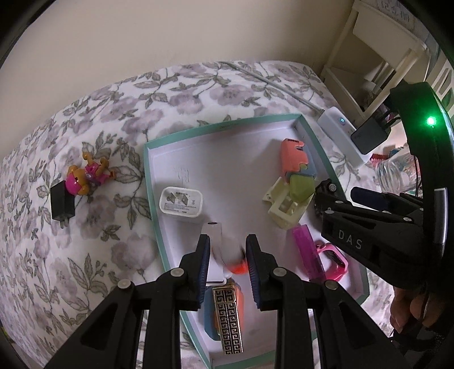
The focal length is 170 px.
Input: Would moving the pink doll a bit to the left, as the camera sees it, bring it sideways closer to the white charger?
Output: no
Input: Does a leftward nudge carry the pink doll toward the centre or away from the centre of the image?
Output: away from the centre
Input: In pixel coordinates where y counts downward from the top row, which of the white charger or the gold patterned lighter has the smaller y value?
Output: the white charger
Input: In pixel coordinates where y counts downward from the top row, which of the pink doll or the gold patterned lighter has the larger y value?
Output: the gold patterned lighter
